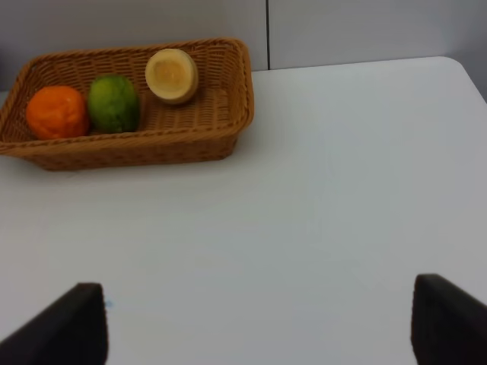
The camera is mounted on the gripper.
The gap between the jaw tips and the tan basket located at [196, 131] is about 15.1 inches.
